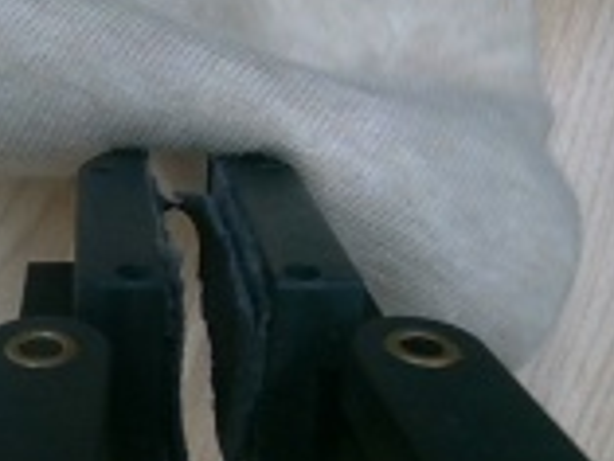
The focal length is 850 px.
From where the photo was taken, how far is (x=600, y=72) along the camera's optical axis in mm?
154

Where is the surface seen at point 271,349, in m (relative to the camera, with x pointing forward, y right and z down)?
(0.080, -0.003, 0.011)

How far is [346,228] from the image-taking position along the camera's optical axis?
0.102 m

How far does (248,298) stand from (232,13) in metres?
0.047

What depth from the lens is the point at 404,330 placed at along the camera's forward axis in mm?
78

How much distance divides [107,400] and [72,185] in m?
0.073

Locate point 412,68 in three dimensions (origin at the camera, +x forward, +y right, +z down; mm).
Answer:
(124, 14, -23)

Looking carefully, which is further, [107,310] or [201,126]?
[201,126]

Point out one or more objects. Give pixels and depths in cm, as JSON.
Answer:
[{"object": "beige sock", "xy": [248, 17], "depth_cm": 11.6}]

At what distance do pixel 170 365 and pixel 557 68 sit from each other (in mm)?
99

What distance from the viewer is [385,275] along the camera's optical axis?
0.342ft

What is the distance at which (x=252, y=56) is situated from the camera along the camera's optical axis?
0.330 feet

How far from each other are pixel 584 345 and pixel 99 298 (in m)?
0.093

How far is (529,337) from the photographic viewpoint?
0.111 metres

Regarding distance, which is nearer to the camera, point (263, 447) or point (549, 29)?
point (263, 447)

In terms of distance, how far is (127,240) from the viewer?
0.274ft

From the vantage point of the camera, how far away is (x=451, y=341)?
7.8 cm
